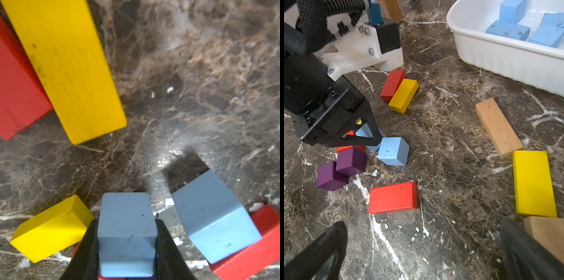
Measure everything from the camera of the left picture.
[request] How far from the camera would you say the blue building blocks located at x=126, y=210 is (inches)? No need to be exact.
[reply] 4 in.
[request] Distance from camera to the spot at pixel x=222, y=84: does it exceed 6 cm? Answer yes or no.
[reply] Yes.
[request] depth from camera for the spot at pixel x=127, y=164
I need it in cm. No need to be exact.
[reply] 10 cm.
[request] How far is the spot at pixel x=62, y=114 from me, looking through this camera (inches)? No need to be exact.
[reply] 3 in.
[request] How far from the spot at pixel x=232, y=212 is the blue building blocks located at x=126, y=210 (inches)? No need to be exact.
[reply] 2 in.
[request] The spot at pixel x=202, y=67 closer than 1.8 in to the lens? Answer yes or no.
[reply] No.
